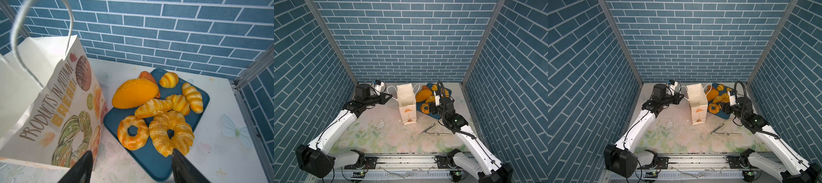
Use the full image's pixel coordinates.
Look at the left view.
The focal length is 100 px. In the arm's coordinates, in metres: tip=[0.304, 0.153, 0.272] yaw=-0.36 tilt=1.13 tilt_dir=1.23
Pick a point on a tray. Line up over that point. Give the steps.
Tray: pixel (149, 160)
Spot straight below the gripper: (133, 173)
Offset right in the image ~ 0.049 m
Offset up in the image ~ 0.030 m
Image right, in the arm's axes = (cos(yaw), sin(yaw)) = (cos(-0.36), sin(-0.36)) = (0.936, -0.352)
Image up, in the arm's axes = (-sin(yaw), cos(yaw)) = (0.352, 0.936)
Move = offset right * image right + offset up * image up = 0.049 * (0.936, -0.352) + 0.030 * (0.352, 0.936) = (0.056, 0.011) m
Target = tip + move = (0.304, 0.153) + (0.056, 0.011) = (0.360, 0.164) m
Length of the move = sqrt(0.056**2 + 0.011**2) = 0.057 m
Lined up before moving (within 0.02 m)? 0.057 >= 0.02, so no
